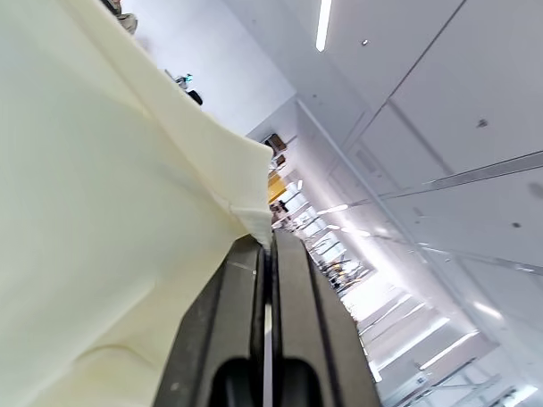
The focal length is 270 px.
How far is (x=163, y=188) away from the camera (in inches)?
3.90

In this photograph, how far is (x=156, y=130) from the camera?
93 millimetres

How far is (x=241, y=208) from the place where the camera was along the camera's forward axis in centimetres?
8.5

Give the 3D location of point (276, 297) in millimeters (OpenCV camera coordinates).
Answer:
(1, 23, 64)

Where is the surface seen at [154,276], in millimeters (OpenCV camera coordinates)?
(-46, 29, 105)

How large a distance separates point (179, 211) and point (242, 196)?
2.8 centimetres

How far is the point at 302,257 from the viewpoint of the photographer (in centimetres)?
7.4

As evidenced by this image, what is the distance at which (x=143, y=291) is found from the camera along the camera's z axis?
0.106 m

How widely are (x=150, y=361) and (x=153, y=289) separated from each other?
0.034 m

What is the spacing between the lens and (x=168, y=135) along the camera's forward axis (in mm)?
91

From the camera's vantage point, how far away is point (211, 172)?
0.088m

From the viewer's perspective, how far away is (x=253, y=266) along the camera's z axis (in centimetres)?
7.2

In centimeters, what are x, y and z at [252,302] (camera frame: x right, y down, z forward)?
(-0.5, 2.3, 6.3)

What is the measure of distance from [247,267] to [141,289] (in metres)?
0.060

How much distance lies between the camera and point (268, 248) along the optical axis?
8.0cm

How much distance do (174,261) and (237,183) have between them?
0.043 m
